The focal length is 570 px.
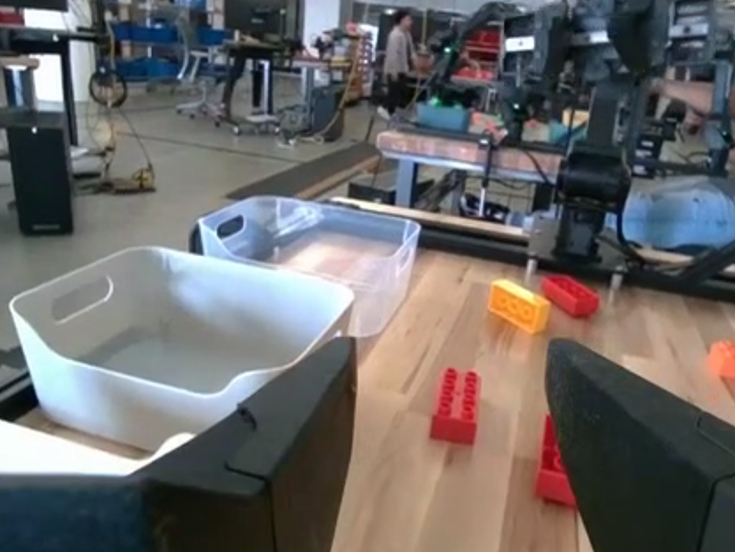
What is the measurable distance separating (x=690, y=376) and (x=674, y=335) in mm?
83

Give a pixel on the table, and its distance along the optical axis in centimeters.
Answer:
[653, 360], 52.3 centimeters

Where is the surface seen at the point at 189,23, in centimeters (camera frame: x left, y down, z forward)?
(145.3, -207.1, 475.5)

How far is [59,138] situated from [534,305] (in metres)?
3.275

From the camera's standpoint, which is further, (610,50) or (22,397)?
(610,50)

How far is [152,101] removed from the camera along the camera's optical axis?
16.536 ft

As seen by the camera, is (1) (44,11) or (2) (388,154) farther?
(1) (44,11)

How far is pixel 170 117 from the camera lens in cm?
523.6

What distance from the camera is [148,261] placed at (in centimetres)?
47.3

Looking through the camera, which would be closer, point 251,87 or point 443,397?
point 443,397

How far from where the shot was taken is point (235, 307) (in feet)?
1.532

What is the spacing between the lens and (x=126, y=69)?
15.301 feet

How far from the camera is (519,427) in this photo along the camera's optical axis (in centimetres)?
41.6

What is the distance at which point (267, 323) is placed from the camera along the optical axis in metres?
0.461

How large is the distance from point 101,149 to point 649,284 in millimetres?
4341

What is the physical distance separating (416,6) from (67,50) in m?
2.505

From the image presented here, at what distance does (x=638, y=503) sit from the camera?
74 mm

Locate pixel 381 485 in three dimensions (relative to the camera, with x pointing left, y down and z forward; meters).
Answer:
(-0.009, 0.129, 0.352)
